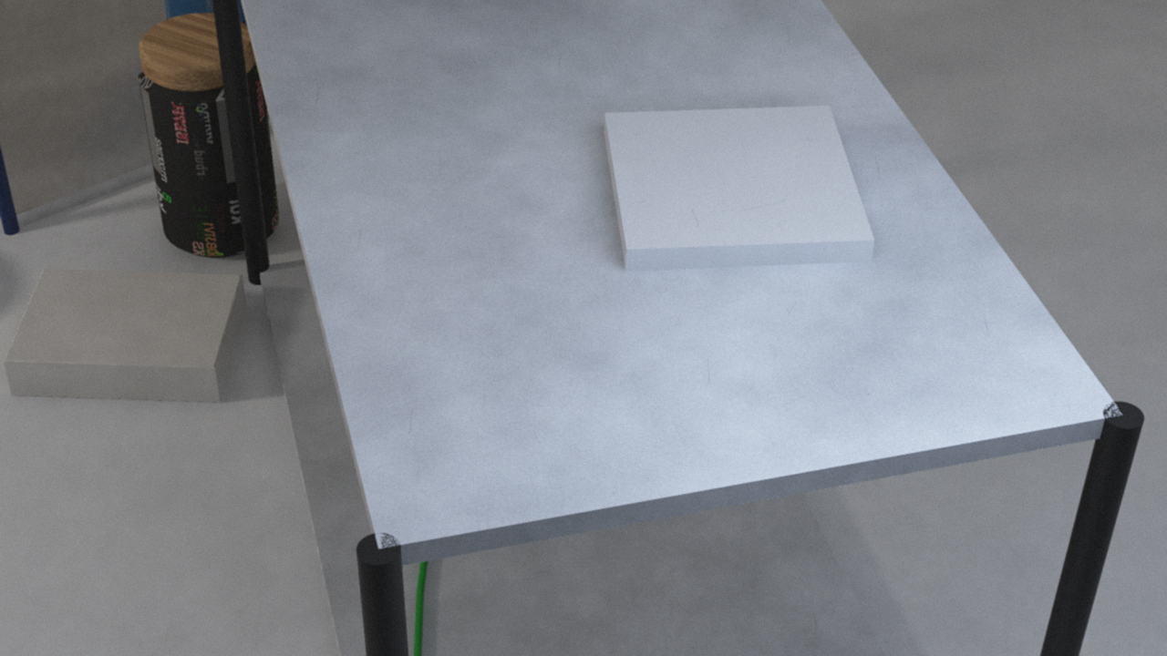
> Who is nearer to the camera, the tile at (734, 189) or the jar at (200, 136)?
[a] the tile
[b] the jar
a
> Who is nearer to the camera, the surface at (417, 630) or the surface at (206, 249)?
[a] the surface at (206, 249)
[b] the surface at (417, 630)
b
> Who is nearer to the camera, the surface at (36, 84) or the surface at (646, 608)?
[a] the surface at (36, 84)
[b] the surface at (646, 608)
b
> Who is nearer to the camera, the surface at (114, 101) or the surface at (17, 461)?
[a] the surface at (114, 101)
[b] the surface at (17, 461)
b
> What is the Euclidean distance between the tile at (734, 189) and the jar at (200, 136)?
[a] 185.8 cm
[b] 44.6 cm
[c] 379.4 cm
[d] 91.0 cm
b
